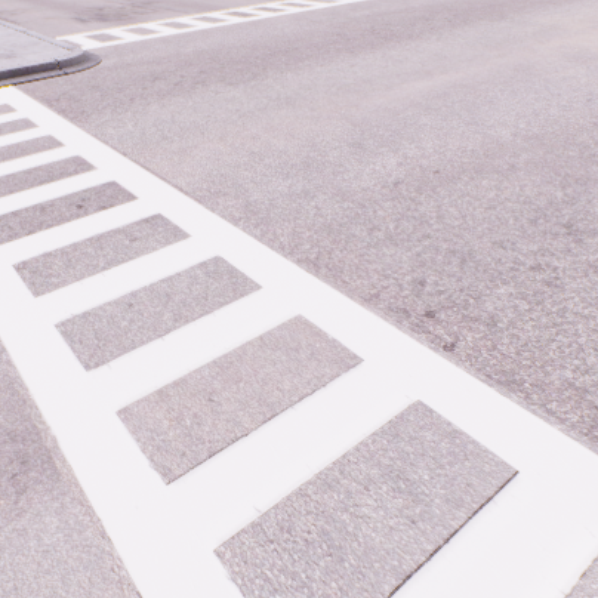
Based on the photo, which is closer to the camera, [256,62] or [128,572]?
[128,572]

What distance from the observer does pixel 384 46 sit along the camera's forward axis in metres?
13.9

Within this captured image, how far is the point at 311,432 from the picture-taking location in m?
3.37

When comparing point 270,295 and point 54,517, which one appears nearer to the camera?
point 54,517

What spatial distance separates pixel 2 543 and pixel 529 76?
12.4m

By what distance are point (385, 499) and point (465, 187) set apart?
16.1 ft

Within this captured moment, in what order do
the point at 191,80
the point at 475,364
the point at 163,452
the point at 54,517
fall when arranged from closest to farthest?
the point at 54,517 < the point at 163,452 < the point at 475,364 < the point at 191,80

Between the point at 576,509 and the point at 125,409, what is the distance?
3156 millimetres

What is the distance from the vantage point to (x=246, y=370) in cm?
388

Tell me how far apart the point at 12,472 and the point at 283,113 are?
8092 mm

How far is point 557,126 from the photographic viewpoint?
851 cm

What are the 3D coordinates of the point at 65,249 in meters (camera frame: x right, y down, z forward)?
(-2.75, -0.56, 5.48)

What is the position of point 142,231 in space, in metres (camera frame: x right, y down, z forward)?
(-1.93, -0.80, 5.81)

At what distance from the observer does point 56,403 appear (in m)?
3.57

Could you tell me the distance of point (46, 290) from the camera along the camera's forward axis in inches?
189

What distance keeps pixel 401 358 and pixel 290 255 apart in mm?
1910

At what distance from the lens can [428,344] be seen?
4155mm

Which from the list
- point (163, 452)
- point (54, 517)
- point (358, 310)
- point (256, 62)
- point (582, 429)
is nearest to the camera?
point (54, 517)

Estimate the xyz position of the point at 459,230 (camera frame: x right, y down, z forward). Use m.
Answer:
(1.83, -0.76, 5.75)

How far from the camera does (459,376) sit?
3.84 m

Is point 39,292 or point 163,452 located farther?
point 39,292

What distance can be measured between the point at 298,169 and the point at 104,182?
9.37 feet

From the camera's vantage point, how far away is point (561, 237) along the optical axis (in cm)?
559
